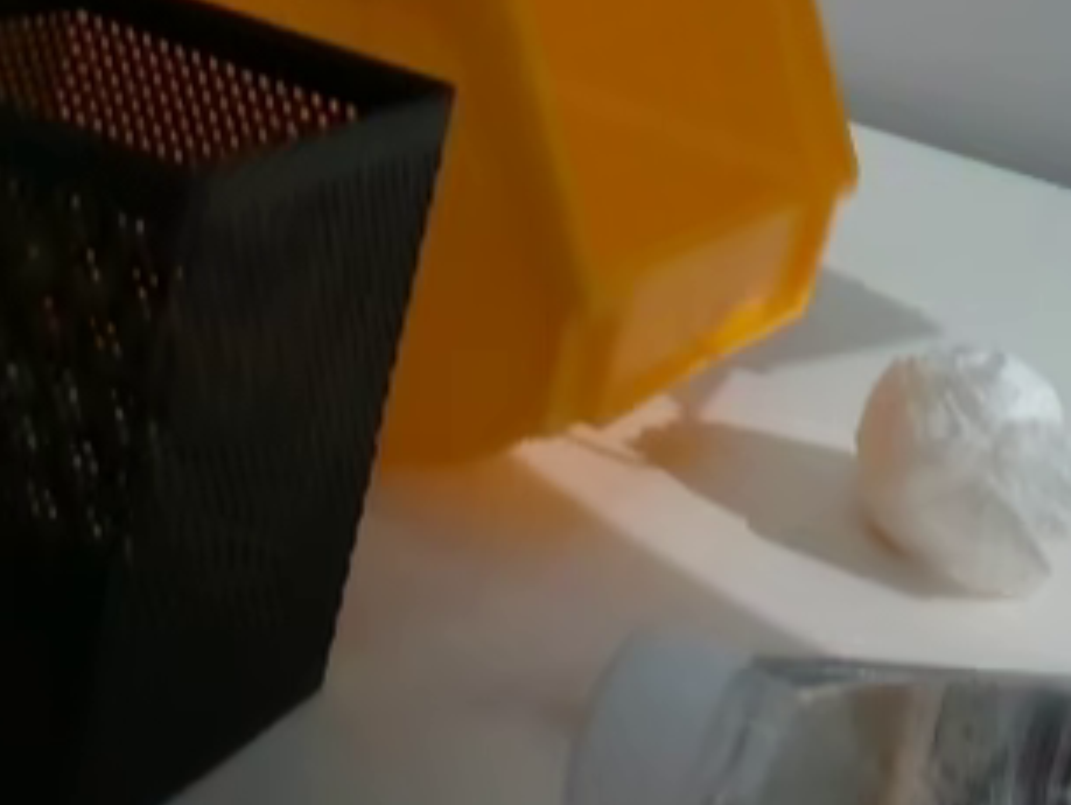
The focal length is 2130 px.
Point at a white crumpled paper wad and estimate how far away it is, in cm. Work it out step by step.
Pixel: (985, 463)
Edge pixels: (878, 374), (1056, 552)
Span in pixels = sqrt((1056 - 878)^2 + (552 - 374)^2) = 252 px
Physical span ≈ 5.3 cm
Distance = focal length * physical span / span in pixels = 2130 * 5.3 / 252 = 44.8 cm
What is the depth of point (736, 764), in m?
0.294
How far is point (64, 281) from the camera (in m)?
0.272
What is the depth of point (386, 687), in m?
0.362
